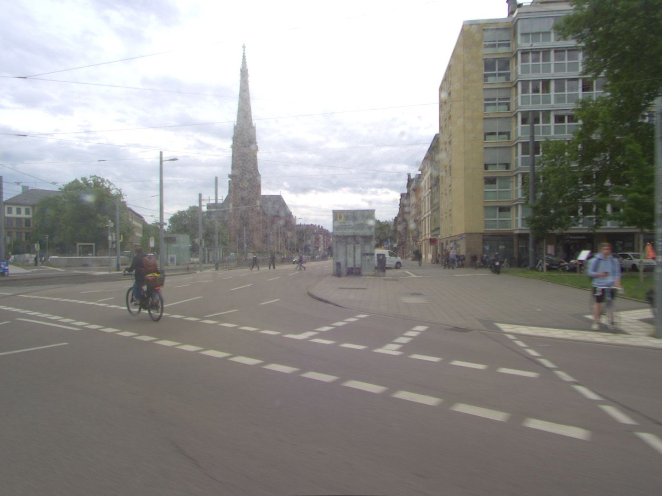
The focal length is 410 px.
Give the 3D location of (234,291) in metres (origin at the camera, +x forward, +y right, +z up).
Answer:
(17.26, -4.08, -1.78)

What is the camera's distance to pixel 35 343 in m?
7.10

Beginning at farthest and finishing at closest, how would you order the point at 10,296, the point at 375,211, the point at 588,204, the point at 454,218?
the point at 454,218 > the point at 588,204 > the point at 375,211 > the point at 10,296

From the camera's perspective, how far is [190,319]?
978 cm

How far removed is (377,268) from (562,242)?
850 inches

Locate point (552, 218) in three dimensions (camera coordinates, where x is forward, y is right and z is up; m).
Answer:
(24.51, 13.45, 1.70)

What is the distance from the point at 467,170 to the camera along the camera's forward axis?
127 ft

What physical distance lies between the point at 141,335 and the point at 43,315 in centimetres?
437

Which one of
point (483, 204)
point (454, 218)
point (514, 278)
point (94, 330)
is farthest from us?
point (454, 218)

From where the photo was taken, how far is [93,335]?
784 cm

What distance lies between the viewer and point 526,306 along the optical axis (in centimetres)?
1189

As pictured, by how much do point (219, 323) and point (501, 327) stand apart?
6.39 meters

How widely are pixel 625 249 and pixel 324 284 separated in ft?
108

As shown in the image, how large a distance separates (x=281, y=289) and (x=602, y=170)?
25865mm

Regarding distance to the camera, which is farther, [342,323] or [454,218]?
[454,218]

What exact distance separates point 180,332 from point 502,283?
15612mm

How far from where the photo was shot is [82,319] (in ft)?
31.8

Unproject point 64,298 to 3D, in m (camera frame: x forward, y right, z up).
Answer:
(14.48, -9.41, -1.71)

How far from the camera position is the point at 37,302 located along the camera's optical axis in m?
13.4

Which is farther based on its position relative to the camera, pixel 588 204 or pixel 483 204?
pixel 483 204

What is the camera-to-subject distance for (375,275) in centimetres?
2701

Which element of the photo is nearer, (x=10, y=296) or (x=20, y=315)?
(x=20, y=315)

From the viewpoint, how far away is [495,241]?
127ft
